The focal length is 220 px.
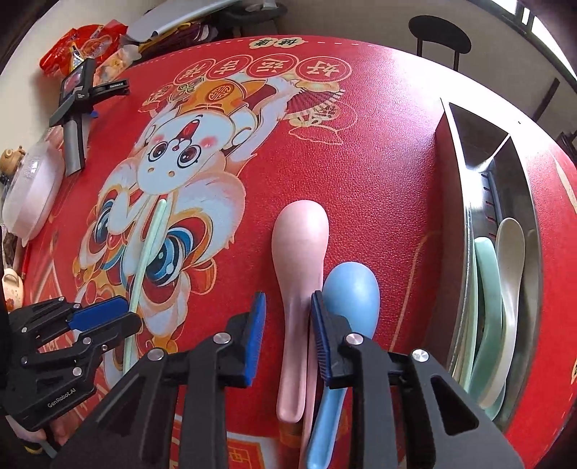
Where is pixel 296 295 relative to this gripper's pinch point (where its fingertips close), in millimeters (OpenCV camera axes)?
(4, -4, 0)

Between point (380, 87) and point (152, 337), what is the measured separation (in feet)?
1.120

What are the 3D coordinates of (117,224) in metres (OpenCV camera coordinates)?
(-0.178, -0.017, 0.184)

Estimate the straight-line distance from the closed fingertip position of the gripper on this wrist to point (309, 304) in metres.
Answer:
0.012

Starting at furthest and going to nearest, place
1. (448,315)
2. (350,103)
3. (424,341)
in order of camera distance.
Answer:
(350,103)
(424,341)
(448,315)

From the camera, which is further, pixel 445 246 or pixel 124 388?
pixel 445 246

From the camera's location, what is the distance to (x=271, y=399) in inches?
4.69

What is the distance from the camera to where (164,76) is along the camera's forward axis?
0.289 metres

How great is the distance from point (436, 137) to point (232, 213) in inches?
8.17

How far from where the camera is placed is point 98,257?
0.573ft

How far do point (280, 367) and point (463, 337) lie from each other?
0.368 feet

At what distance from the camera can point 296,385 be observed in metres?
0.110

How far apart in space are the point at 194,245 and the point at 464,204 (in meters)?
0.191

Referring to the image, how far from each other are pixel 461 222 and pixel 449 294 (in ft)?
0.146

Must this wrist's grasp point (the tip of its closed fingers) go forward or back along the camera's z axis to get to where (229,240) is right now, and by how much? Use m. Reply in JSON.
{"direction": "forward", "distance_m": 0.030}

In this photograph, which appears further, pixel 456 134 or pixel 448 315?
pixel 456 134

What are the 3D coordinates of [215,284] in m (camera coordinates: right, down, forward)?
(-0.051, 0.032, 0.150)

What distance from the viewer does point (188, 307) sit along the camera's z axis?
14.7 centimetres

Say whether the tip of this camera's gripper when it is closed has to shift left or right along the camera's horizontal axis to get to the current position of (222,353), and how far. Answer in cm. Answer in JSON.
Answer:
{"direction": "left", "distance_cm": 2.5}

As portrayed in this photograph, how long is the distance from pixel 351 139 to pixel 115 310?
0.249m

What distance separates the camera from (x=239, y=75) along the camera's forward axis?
0.777ft

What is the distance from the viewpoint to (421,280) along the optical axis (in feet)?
0.431

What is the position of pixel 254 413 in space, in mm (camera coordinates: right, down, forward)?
(-22, 119, 116)

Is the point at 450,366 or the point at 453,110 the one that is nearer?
the point at 450,366

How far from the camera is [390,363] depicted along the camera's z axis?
6.7 cm

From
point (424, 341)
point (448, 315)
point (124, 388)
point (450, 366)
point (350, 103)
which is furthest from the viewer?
point (350, 103)

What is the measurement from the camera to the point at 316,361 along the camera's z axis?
119 mm
